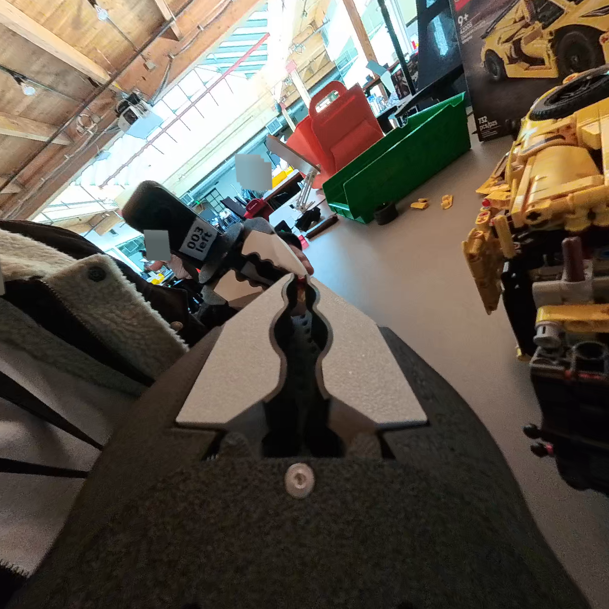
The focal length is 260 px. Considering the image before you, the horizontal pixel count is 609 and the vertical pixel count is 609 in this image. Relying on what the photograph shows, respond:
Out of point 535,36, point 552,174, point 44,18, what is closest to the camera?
point 552,174

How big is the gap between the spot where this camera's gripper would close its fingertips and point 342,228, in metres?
0.551

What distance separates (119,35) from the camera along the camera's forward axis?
338.9 centimetres

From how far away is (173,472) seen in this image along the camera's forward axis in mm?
54

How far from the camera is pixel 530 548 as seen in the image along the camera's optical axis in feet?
0.145

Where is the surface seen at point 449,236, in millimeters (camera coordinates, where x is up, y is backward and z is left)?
(93, -350, -199)

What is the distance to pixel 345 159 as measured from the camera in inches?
40.60

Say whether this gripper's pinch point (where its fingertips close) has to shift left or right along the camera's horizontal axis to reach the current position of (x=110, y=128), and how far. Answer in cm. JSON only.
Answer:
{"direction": "left", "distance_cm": 299.1}

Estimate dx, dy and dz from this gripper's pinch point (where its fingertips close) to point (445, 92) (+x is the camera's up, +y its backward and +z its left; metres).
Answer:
(0.679, -0.685, -0.462)

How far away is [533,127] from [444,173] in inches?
16.35

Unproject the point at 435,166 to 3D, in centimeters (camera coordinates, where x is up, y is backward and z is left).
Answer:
(29.2, -54.0, -27.8)

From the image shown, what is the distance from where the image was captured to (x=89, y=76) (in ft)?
11.731

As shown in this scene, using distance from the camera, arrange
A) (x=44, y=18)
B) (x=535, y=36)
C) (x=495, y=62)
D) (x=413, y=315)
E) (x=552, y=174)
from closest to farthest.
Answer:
1. (x=552, y=174)
2. (x=413, y=315)
3. (x=535, y=36)
4. (x=495, y=62)
5. (x=44, y=18)

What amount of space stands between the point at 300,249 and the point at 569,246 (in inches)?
7.47

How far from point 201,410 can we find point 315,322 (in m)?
0.053

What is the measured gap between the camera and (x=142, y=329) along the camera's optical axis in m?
0.270

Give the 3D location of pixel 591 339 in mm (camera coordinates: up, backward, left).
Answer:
(-13, -95, -107)

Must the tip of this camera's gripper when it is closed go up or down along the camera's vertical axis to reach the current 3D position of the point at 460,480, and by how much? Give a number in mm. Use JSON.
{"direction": "down", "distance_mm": 52}

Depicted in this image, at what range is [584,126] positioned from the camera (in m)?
0.132

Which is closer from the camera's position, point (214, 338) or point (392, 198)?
point (214, 338)

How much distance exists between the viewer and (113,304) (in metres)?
0.260

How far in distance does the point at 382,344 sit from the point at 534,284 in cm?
7.3

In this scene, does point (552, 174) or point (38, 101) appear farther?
point (38, 101)

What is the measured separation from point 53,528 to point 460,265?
1.328ft

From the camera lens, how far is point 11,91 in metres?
3.068

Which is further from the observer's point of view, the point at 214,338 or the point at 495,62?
the point at 495,62

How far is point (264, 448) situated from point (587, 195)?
26.6 cm
